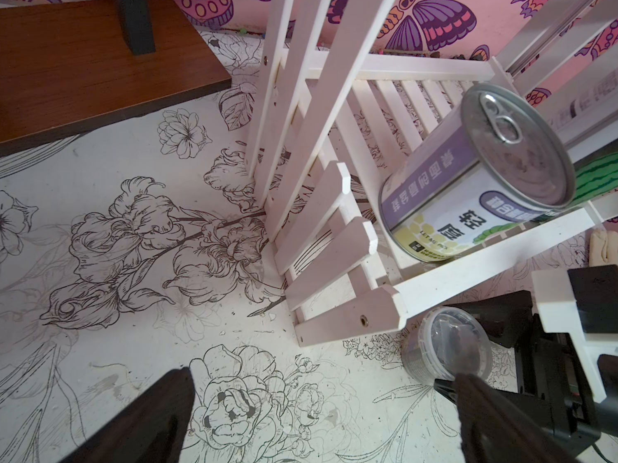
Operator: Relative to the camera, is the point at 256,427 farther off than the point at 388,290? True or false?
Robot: true
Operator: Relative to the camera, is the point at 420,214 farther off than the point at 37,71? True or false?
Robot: false
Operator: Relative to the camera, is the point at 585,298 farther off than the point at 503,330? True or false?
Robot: false
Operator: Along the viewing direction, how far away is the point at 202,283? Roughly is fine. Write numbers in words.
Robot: two hundred seventy-three millimetres
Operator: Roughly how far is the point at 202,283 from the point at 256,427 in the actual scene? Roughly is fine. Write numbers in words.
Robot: one hundred twenty-nine millimetres
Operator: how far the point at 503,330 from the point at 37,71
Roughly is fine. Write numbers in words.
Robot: five hundred twenty-one millimetres
